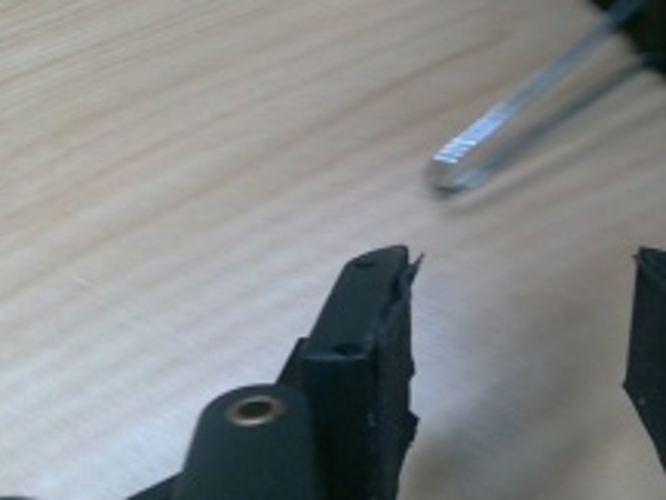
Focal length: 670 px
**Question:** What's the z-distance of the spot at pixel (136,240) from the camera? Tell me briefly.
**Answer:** About 15.4 cm.

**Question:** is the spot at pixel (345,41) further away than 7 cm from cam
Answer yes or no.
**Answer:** Yes

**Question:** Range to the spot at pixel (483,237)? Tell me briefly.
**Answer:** Its depth is about 14.1 cm.

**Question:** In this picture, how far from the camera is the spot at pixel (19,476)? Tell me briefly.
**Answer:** I'd estimate 12.8 cm.

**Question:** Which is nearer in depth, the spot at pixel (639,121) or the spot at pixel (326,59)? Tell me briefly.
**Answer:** The nearer one is the spot at pixel (639,121).

